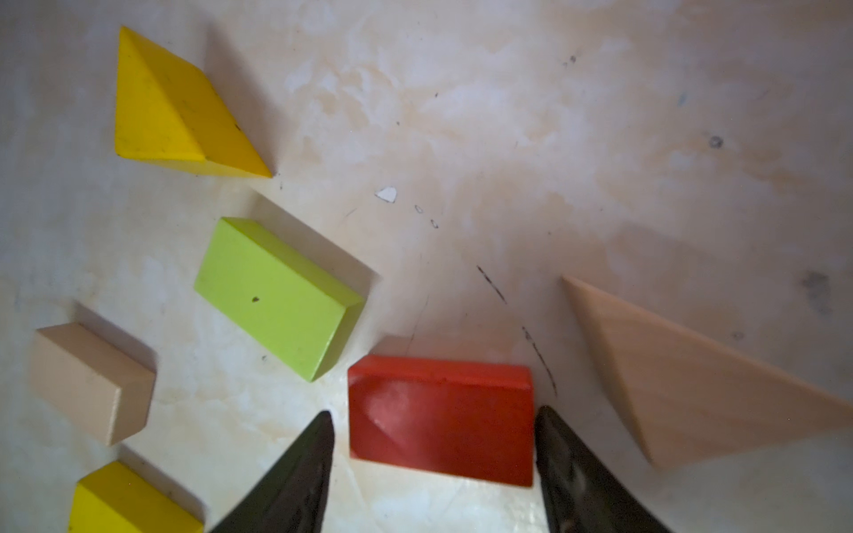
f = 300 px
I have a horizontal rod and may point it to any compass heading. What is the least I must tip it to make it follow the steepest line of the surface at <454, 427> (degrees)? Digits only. 5
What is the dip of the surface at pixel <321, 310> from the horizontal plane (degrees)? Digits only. 2
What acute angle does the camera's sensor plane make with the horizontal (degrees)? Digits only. 15
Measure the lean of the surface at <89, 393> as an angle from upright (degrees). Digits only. 89
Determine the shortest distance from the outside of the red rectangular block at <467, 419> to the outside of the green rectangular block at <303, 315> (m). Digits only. 0.009
